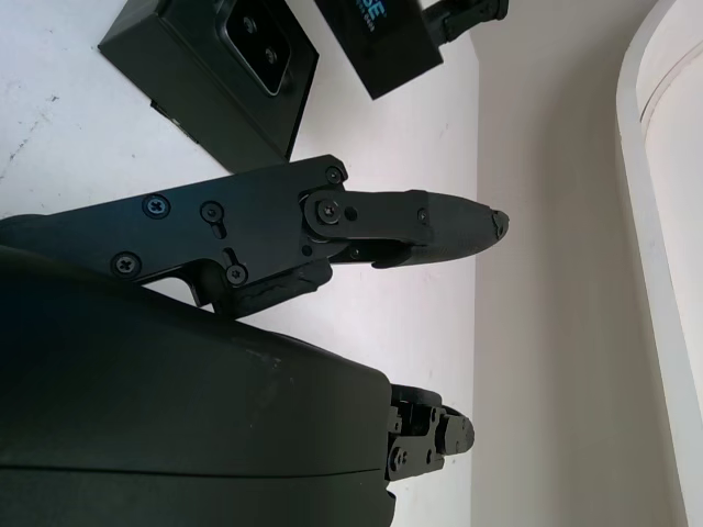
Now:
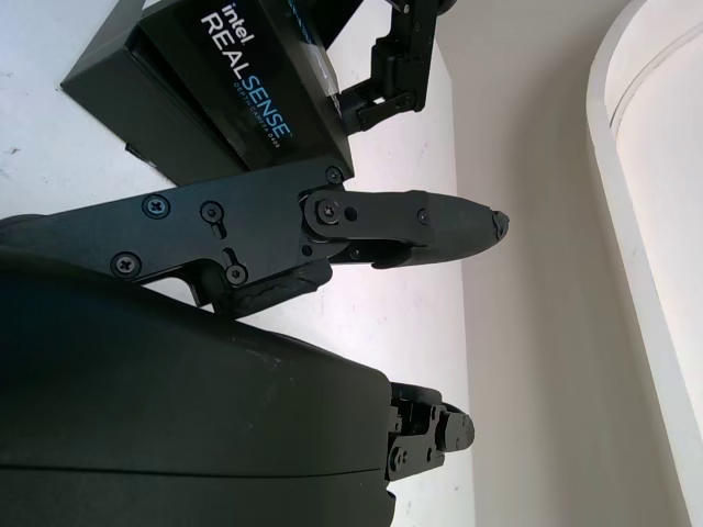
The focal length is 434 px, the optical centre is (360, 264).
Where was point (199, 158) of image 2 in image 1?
[218, 119]
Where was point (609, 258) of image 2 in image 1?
[626, 251]
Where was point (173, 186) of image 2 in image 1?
[193, 145]
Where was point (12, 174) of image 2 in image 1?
[50, 121]
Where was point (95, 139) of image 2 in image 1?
[124, 96]
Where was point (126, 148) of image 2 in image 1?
[152, 105]
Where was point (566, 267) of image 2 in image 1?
[582, 258]
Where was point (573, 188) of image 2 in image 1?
[597, 179]
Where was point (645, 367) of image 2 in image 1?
[653, 360]
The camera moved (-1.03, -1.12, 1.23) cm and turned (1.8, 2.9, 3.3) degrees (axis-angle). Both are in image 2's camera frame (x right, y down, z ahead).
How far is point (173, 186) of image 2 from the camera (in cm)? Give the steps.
Same point in image 1: (193, 145)
Lens distortion: small
Corrected for the turn = (193, 145) rotated by (-1.8, -2.9, -3.3) degrees = (162, 168)
Parallax in y = 168 - 186 = -18 px
Pixels from centre = 168 - 264 = -96 px
Depth = (focal length · move down - pixels from centre · move ahead) / parallax = (434 · (-1.12) - (-96) · 1.23) / (-18) = (-486.08 - (-118.08)) / (-18) = -368 / (-18) = 20.4 cm
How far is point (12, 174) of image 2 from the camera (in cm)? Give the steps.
Same point in image 1: (50, 121)
Lens distortion: small
Corrected for the turn = (50, 121) rotated by (-1.8, -2.9, -3.3) degrees = (11, 150)
Parallax in y = 150 - 174 = -24 px
Pixels from centre = 150 - 264 = -114 px
Depth = (focal length · move down - pixels from centre · move ahead) / parallax = (434 · (-1.12) - (-114) · 1.23) / (-24) = (-486.08 - (-140.22)) / (-24) = -345.86 / (-24) = 14.4 cm
